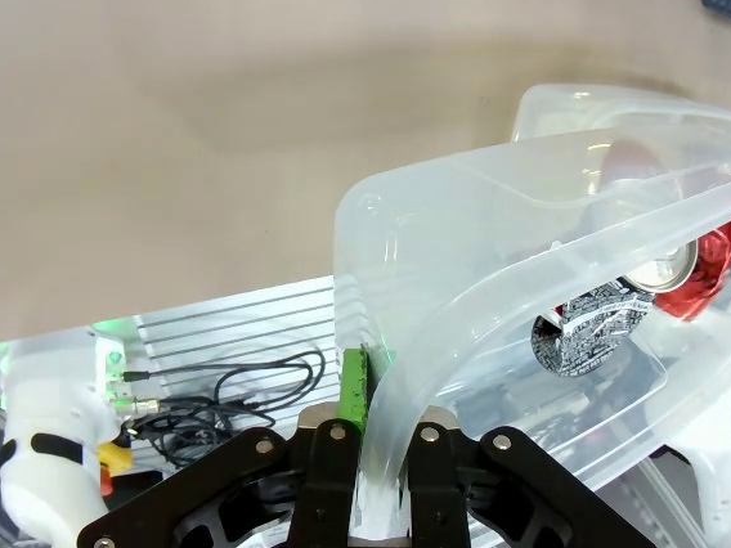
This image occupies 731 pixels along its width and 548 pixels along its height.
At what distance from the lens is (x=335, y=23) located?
11.71 inches

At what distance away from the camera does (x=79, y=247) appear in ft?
0.988

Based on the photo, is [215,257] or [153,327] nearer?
[215,257]

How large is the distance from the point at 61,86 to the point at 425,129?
28.4 cm

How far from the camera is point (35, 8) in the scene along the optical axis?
0.638 ft

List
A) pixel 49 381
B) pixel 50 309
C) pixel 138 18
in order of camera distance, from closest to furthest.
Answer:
1. pixel 138 18
2. pixel 50 309
3. pixel 49 381

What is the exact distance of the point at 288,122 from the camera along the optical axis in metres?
0.329

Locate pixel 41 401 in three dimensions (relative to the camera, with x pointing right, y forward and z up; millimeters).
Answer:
(-355, 415, -143)

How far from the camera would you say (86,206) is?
288 mm

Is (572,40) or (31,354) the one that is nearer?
(572,40)

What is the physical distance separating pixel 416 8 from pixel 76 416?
0.524m

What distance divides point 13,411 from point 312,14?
49.8 centimetres

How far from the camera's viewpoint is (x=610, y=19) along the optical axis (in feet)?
1.063

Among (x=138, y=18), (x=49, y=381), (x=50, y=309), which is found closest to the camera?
(x=138, y=18)

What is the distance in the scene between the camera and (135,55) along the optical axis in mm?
247

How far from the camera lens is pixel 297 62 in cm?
30.4

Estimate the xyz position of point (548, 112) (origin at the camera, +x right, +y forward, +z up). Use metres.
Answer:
(0.153, 0.350, 0.132)

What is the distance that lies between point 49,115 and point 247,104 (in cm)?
13.8

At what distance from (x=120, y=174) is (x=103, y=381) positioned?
1.074 ft

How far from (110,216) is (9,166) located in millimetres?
85

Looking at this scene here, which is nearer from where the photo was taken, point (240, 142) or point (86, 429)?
point (240, 142)

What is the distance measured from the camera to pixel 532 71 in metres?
0.353

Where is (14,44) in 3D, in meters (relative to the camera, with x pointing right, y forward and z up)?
(-0.210, 0.200, 0.140)
